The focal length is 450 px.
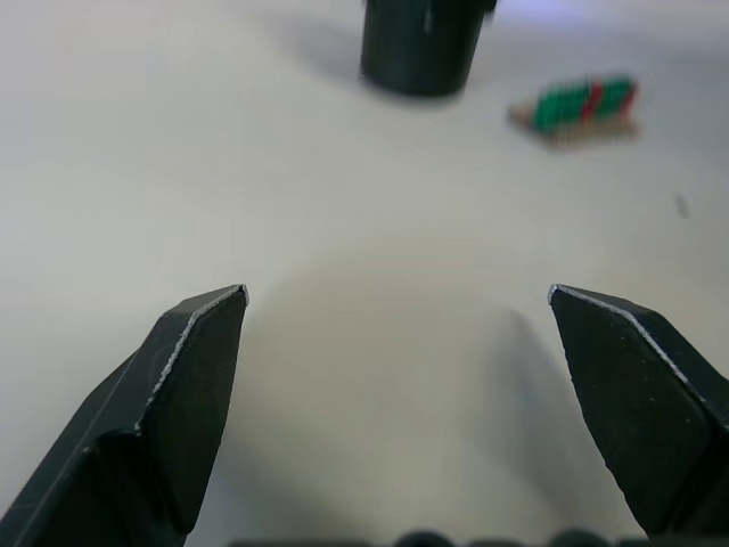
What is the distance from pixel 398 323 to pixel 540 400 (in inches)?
1.45

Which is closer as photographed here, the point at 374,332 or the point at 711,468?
the point at 711,468

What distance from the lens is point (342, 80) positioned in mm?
200

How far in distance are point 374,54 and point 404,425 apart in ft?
0.477

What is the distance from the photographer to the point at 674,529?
0.209 ft

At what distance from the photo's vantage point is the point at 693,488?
6.0cm

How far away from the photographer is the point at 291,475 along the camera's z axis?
85 millimetres

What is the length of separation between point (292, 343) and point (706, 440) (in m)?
0.078

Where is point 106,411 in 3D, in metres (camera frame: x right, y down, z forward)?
(-0.034, 0.019, 0.059)

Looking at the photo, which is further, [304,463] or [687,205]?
[687,205]

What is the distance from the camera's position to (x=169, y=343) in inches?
2.67

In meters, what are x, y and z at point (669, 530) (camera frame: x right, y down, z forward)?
(0.045, 0.038, 0.064)

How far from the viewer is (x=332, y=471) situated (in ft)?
0.285

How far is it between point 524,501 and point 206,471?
0.190 ft

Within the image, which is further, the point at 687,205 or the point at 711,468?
the point at 687,205

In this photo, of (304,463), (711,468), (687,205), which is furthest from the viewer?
(687,205)

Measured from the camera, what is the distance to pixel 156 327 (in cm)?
7.1

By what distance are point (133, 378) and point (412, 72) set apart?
0.154m

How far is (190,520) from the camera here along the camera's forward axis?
0.220ft

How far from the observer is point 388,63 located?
17.5 cm

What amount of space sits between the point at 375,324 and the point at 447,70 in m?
0.115

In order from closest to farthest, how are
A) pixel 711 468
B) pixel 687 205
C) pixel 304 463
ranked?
pixel 711 468 → pixel 304 463 → pixel 687 205

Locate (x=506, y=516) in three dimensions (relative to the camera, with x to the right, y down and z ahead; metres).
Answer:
(0.026, 0.045, 0.081)
